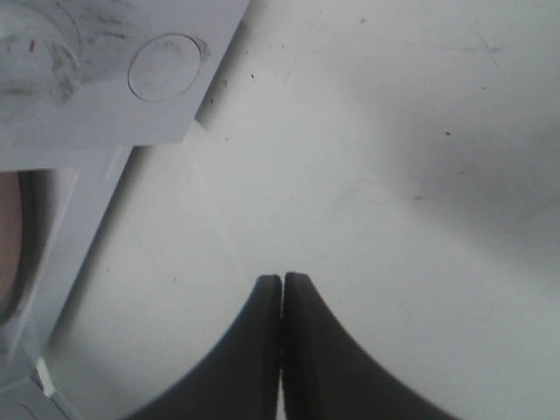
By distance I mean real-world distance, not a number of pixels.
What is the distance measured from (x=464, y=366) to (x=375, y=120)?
10.4cm

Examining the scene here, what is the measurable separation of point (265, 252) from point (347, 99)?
93 mm

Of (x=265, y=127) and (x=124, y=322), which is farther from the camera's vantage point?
(x=124, y=322)

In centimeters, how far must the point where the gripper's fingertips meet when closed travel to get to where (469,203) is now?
8.8

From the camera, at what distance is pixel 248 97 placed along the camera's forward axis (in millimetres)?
231

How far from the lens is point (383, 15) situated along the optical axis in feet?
0.59

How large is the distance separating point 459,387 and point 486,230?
0.212 ft

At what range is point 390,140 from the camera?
7.19 inches

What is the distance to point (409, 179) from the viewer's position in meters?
0.18

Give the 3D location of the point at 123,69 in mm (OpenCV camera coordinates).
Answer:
(-65, -51, 182)

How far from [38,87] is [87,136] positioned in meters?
0.05

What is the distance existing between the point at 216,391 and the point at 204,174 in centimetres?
20.2

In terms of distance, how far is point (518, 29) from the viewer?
149 millimetres

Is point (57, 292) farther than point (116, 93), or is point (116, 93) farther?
point (57, 292)

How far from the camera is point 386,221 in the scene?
18.8 centimetres

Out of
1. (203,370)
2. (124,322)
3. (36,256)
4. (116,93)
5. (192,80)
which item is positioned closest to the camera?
(203,370)

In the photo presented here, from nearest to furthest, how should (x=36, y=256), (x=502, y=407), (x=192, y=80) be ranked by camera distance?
(x=502, y=407) < (x=192, y=80) < (x=36, y=256)

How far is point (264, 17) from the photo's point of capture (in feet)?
0.72

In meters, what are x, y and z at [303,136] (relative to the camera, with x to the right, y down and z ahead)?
(0.011, -0.027, 0.211)

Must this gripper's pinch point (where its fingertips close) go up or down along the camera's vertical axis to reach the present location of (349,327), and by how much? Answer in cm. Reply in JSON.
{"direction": "down", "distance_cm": 3.2}

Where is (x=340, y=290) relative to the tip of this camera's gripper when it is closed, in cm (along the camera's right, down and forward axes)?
(2.8, 1.5, 8.6)

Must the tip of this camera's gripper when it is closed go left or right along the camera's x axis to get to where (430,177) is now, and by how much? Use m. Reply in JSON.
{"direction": "right", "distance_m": 0.059}

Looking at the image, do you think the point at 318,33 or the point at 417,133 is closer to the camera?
the point at 417,133

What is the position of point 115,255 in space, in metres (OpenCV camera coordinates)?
(-0.127, 0.048, 0.338)

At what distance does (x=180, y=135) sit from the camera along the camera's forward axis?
9.34 inches

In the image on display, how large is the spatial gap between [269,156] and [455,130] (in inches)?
3.70

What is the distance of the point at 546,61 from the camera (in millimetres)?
145
